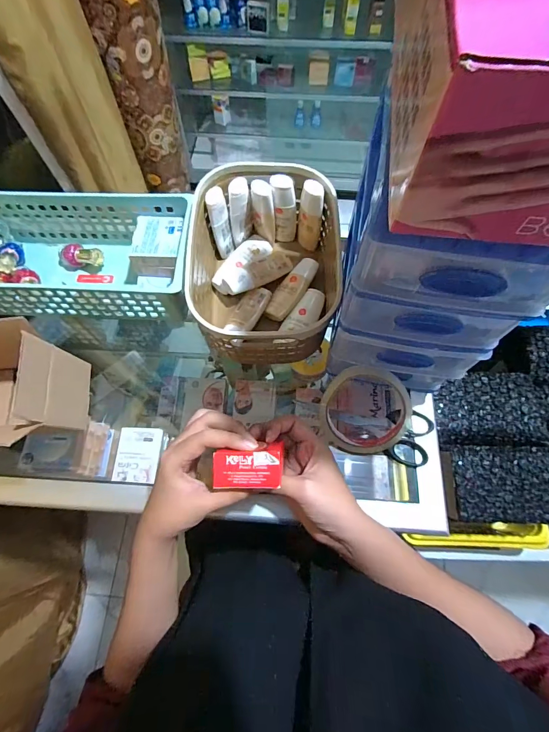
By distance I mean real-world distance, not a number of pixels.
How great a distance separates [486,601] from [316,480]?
209mm

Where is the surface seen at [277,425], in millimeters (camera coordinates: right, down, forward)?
(2, 58, 343)

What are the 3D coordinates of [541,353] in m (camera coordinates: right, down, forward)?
(0.383, -0.018, 0.510)

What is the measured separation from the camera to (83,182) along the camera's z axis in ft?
3.211

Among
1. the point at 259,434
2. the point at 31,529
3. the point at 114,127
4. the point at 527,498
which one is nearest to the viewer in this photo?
the point at 259,434

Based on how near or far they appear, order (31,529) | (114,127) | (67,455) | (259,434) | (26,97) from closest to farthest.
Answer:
(259,434), (67,455), (26,97), (31,529), (114,127)

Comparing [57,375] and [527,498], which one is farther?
[527,498]

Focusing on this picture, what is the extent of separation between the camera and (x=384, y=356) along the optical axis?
33.5 centimetres

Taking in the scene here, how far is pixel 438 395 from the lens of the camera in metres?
0.483

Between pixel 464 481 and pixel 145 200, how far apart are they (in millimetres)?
519

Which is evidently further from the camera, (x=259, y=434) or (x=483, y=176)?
(x=259, y=434)

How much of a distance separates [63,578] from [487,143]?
1388 millimetres

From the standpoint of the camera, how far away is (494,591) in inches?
44.70

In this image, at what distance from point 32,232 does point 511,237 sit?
0.547m

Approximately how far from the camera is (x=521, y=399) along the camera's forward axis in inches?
18.83

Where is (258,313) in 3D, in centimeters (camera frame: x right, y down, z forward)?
(-2.0, -6.5, 43.0)

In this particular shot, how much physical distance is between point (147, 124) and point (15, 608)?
1507 millimetres

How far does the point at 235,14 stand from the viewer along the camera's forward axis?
1234 millimetres

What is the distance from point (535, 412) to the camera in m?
0.475

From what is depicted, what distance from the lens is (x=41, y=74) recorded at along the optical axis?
75.3cm

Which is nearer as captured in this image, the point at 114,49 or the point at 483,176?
the point at 483,176

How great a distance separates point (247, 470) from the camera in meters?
0.296

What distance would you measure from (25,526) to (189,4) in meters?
1.746
